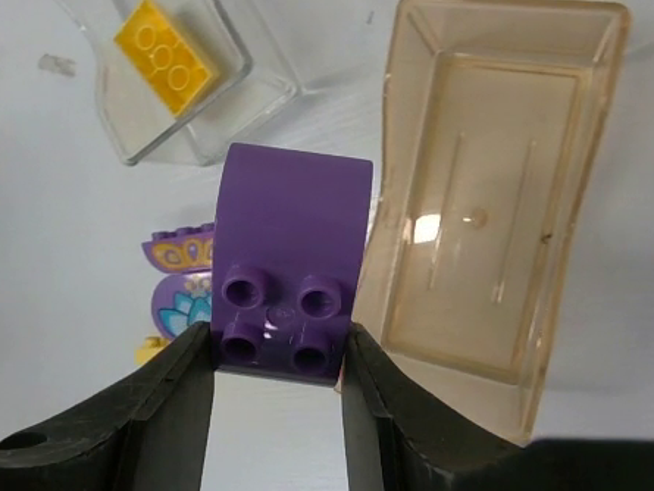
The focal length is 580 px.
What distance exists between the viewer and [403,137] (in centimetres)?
27.7

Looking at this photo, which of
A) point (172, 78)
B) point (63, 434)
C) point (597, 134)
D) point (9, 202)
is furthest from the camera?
point (9, 202)

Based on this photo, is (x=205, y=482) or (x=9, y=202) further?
(x=9, y=202)

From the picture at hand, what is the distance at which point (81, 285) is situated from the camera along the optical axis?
36.1 cm

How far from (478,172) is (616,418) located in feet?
0.419

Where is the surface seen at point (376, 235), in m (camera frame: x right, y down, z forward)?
(0.025, -0.005, 0.296)

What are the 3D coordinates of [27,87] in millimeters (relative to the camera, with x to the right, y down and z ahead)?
(-196, -103, 369)

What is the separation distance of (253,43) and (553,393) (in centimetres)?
23.4

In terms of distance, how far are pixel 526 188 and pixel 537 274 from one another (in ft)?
0.130

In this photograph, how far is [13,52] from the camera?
37.1 centimetres

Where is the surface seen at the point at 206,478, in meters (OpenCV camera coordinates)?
(-0.072, 0.139, 0.337)

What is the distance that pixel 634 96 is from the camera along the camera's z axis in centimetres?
25.5

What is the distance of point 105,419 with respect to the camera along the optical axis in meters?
0.082

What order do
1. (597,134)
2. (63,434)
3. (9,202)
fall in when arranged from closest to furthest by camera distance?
(63,434), (597,134), (9,202)

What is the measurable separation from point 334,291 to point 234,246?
0.94 inches

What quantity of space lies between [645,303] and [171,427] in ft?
0.757

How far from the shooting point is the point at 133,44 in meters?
0.310

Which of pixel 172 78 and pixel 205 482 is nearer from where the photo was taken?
pixel 172 78

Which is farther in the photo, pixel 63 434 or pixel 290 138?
pixel 290 138

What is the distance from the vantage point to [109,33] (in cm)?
34.5

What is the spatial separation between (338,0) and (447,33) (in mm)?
71

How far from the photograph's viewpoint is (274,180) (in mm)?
127

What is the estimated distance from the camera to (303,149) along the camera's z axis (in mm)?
307
